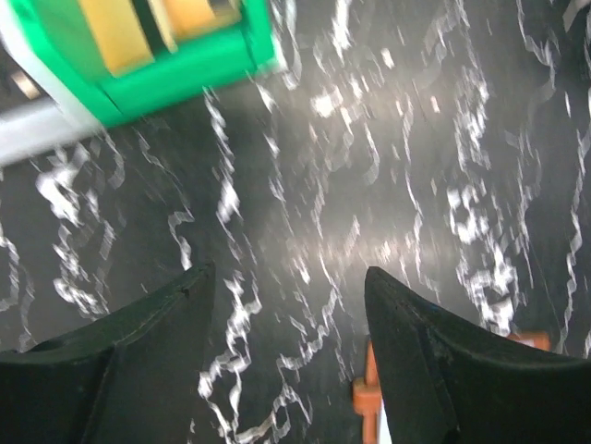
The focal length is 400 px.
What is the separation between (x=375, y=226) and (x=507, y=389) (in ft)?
0.871

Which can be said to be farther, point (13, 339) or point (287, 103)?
point (13, 339)

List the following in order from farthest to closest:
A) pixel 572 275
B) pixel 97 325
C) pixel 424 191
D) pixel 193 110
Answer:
pixel 572 275 > pixel 424 191 > pixel 193 110 > pixel 97 325

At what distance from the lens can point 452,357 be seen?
6.9 centimetres

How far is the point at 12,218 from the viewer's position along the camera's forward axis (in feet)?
0.973

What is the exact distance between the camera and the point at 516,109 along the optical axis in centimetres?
29.8

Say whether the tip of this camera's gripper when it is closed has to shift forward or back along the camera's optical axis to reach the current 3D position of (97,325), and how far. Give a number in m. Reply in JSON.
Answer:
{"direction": "back", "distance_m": 0.061}

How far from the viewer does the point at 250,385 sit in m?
0.342

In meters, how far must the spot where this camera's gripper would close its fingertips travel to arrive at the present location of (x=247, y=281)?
0.176

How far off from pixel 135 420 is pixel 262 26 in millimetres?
210

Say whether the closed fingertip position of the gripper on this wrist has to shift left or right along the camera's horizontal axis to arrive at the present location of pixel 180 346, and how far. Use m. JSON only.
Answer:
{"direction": "left", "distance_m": 0.028}

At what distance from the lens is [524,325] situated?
34.3cm

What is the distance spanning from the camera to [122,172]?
293 mm

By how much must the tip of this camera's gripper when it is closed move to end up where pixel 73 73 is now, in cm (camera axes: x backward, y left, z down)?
(-6.8, 11.9, -10.1)

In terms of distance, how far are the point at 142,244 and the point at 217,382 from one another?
0.441 ft

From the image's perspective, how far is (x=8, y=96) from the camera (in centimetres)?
26.2

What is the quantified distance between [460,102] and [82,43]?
25.6 cm

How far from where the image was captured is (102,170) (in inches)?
11.50

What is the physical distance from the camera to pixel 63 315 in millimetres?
318

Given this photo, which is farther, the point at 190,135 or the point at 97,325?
the point at 190,135

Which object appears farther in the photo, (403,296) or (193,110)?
(193,110)

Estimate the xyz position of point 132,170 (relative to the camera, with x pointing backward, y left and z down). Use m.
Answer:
(-0.293, 0.120, -0.038)

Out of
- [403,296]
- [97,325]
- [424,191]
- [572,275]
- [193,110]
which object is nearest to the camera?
[97,325]

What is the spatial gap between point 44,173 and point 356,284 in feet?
0.826

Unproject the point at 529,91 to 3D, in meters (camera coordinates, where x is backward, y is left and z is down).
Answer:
(-0.295, -0.173, -0.097)

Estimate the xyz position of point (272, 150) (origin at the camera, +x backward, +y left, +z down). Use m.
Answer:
(-0.295, 0.017, -0.053)

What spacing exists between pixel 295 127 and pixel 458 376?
0.247 m
